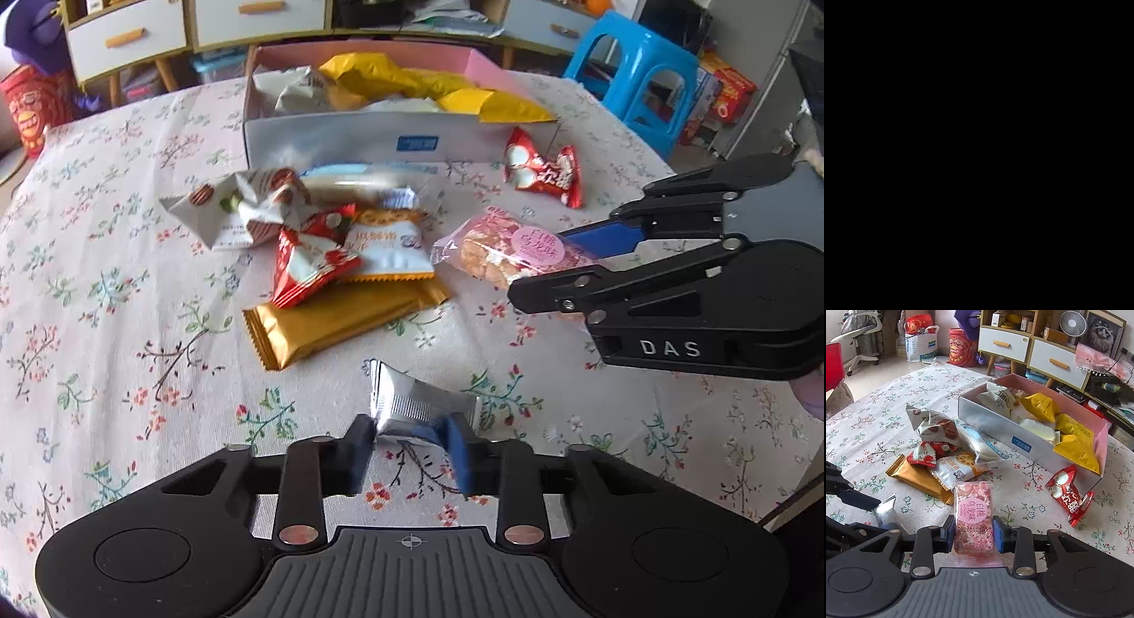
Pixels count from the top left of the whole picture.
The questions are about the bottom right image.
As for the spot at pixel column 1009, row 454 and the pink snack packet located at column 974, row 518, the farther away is the spot at pixel column 1009, row 454.
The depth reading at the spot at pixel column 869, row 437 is 273 millimeters.
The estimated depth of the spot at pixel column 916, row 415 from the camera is 243 millimeters.
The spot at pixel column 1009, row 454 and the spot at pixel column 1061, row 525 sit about 128 millimeters from each other.
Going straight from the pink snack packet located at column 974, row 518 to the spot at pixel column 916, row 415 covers 183 millimeters.
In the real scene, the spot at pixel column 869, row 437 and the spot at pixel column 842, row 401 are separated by 333 millimeters, point to point.
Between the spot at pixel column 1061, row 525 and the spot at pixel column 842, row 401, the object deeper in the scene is the spot at pixel column 842, row 401.
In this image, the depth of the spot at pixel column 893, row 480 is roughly 219 millimeters.
